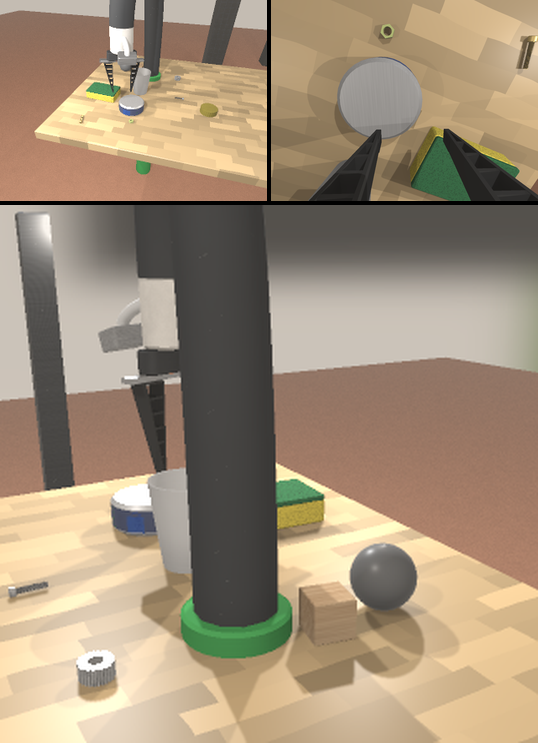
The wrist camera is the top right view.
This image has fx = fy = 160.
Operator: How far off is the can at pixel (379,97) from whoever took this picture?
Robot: 6.3 inches
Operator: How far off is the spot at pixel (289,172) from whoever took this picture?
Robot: 8.7 inches
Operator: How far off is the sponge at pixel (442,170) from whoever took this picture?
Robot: 7.4 inches
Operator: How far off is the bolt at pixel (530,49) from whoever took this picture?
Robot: 7.0 inches
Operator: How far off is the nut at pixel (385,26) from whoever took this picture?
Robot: 6.6 inches
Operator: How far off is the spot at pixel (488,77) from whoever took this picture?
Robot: 7.6 inches
